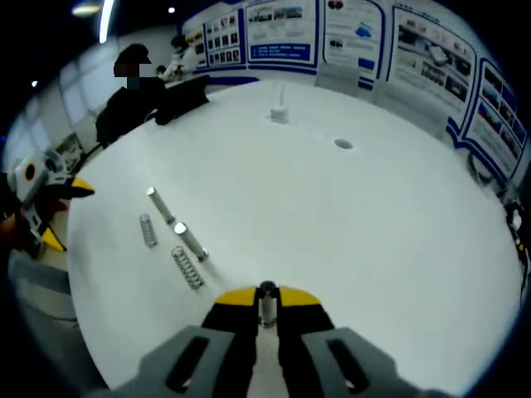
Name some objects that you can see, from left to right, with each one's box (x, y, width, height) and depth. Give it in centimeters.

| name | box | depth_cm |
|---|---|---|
| metal spring | [139, 214, 19, 34] | 18.2 |
| black laptop | [155, 75, 55, 50] | 46.2 |
| metal spring | [172, 246, 32, 43] | 17.0 |
| gray chair | [314, 63, 48, 34] | 128.4 |

